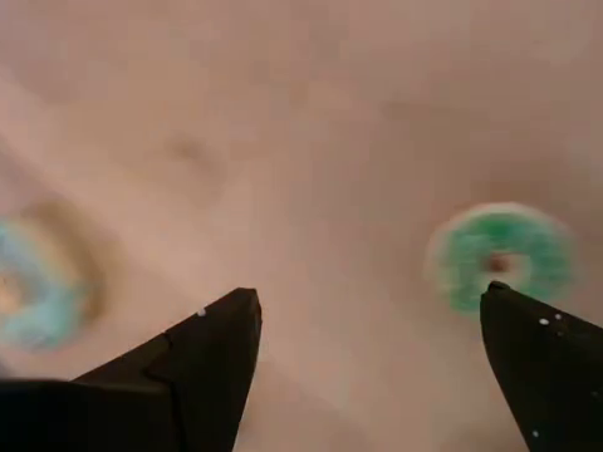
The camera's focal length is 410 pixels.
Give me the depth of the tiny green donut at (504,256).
15.6 centimeters.

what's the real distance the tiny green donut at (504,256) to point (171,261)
They're about 16.5 centimeters apart.

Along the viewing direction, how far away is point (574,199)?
Maybe 14.0 centimeters.

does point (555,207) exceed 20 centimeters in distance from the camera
No.

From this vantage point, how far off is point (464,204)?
It's 15.6 centimeters away.

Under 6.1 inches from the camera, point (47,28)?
No.

